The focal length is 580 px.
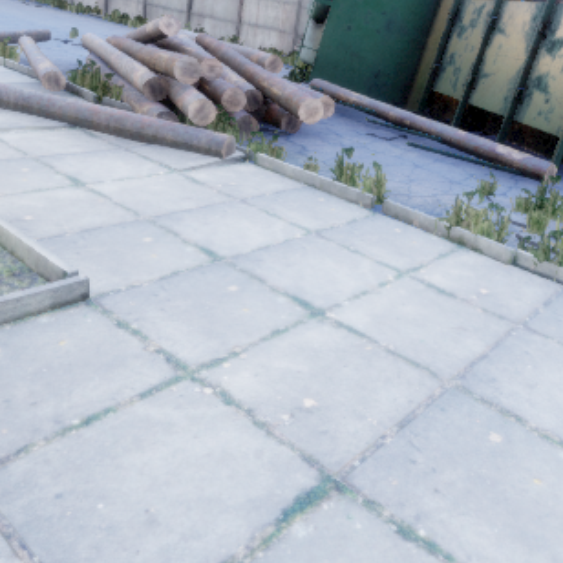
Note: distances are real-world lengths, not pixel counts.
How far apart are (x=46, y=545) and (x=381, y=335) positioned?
80.4 inches

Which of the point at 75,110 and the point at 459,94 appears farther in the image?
the point at 459,94

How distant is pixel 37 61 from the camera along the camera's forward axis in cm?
985

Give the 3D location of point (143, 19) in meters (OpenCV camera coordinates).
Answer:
(-5.55, -10.70, 23.61)

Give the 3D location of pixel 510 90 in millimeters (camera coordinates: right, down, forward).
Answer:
(3865, -3200, 9004)

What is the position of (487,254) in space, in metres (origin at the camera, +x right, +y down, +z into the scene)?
(1.87, -0.24, 5.14)

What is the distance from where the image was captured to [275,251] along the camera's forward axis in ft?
15.9

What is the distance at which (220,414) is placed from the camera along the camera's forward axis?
3093mm

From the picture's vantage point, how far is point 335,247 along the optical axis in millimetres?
5026

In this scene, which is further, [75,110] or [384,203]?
[75,110]

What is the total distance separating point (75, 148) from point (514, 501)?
19.3ft

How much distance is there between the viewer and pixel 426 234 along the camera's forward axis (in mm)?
5503

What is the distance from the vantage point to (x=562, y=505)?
2.65 meters

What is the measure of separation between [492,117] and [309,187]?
5171mm

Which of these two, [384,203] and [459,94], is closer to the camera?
[384,203]

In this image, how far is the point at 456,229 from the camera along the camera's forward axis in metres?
5.32

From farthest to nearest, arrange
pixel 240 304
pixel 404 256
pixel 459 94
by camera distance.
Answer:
pixel 459 94, pixel 404 256, pixel 240 304

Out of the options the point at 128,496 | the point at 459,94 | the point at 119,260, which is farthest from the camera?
the point at 459,94

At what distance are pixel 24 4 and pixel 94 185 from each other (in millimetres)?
24881

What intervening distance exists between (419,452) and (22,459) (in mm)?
1674

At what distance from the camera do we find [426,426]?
3071 millimetres

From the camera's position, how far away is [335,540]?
2483mm

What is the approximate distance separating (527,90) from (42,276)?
7646 mm
